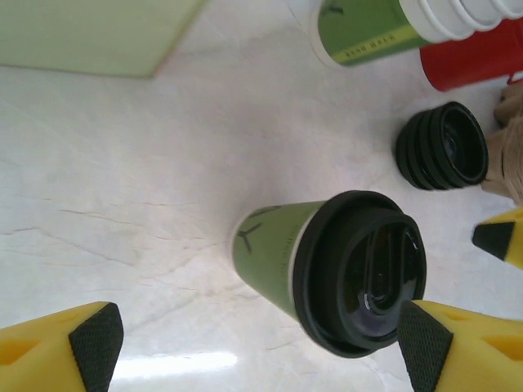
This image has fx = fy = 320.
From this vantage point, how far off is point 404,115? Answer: 14.4 in
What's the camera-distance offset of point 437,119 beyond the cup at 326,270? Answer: 6.2 in
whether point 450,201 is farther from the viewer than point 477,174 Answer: yes
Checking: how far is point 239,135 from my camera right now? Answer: 10.0 in
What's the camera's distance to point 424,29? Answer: 8.4 in
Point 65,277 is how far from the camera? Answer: 7.6 in
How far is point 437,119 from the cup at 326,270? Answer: 9.4 in
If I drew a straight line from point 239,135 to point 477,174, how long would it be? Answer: 10.0 in
